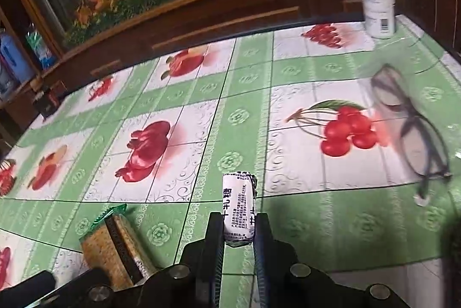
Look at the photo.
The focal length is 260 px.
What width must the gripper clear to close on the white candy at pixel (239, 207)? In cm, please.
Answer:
1.4 centimetres
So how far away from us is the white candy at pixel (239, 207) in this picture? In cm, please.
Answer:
11.3 centimetres
